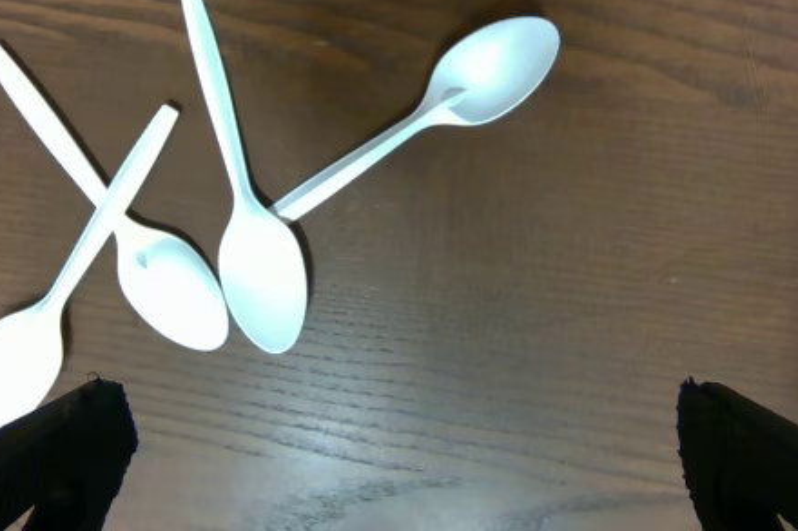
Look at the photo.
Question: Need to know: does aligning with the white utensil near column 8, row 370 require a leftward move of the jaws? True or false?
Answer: true

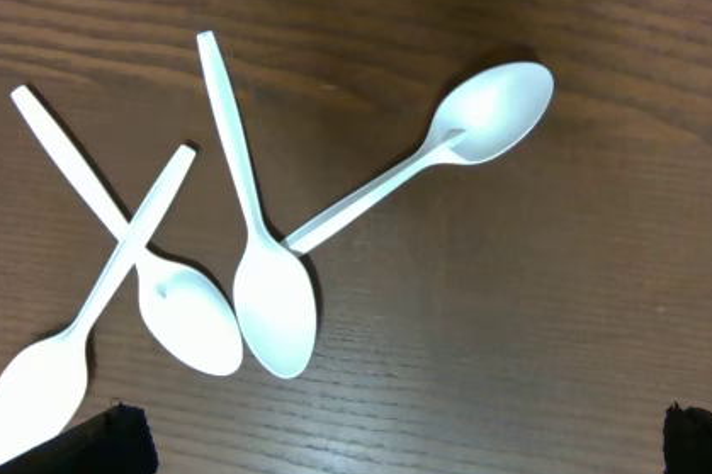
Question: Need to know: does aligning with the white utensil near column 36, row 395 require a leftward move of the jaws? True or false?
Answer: true

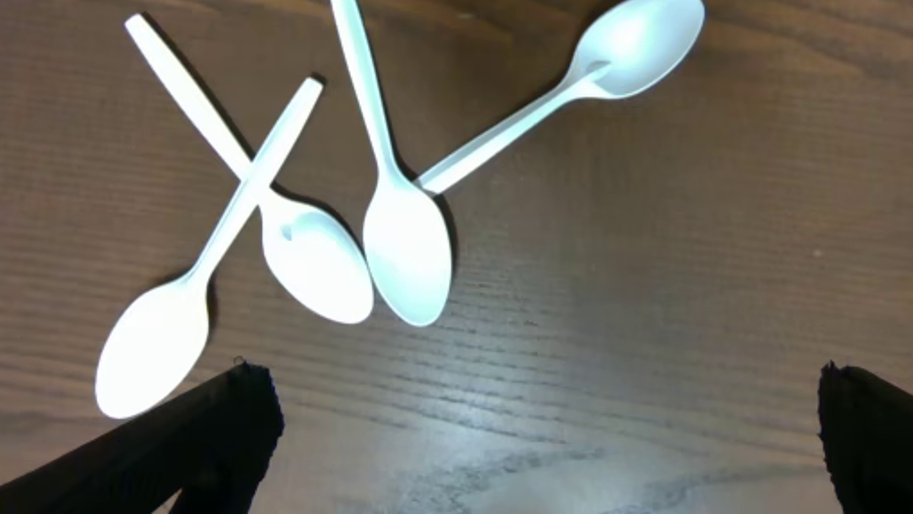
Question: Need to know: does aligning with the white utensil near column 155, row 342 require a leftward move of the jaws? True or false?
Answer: true

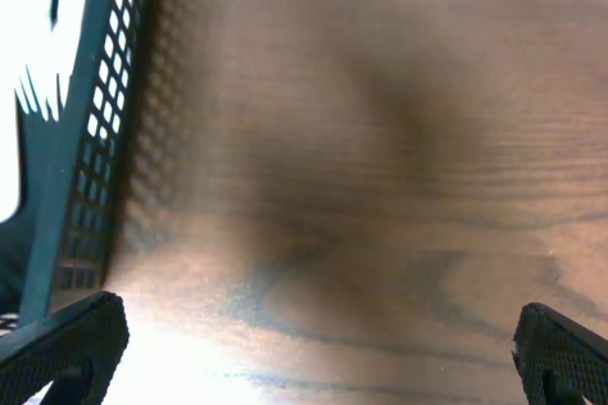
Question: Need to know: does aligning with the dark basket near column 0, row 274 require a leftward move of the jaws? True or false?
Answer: true

